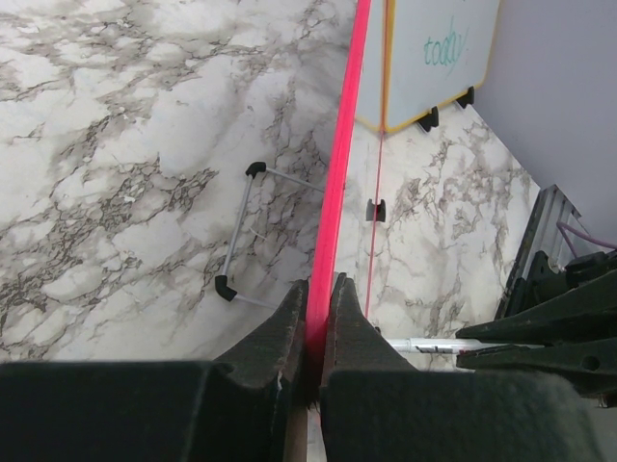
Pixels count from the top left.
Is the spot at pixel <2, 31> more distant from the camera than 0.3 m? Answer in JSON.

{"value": true}

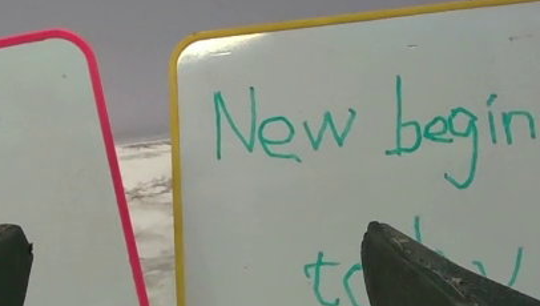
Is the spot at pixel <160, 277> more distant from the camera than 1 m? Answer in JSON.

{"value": false}

